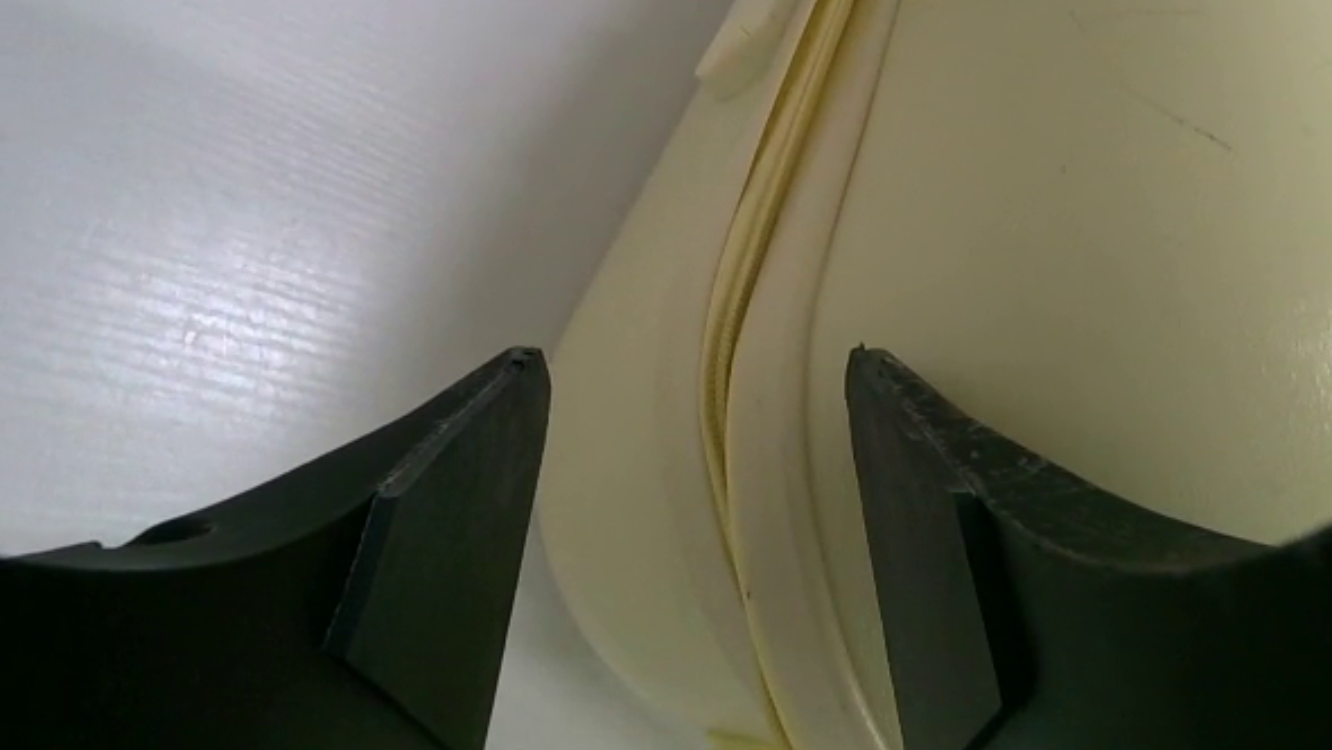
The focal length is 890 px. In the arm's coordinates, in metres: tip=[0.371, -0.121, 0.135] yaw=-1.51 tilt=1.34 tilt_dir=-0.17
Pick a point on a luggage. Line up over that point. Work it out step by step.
Luggage: at (1066, 118)
Where the gripper would land: (364, 450)
Error right in the image ≈ 0.050 m
Error up in the image ≈ 0.047 m
Image right, in the arm's axes = (cos(yaw), sin(yaw)) = (cos(-1.51), sin(-1.51)) = (0.061, -0.998)
Image up, in the arm's axes = (-sin(yaw), cos(yaw)) = (0.998, 0.061)
Move = error right × image right + error up × image up = 0.050 × (0.061, -0.998) + 0.047 × (0.998, 0.061) = (0.050, -0.047) m
Goal = tip + move = (0.371, -0.121) + (0.050, -0.047) = (0.421, -0.168) m
Distance to move = √(0.050² + (-0.047)²) = 0.069 m
Lined up to begin with (within 0.02 m)? 0.069 ≥ 0.02, so no
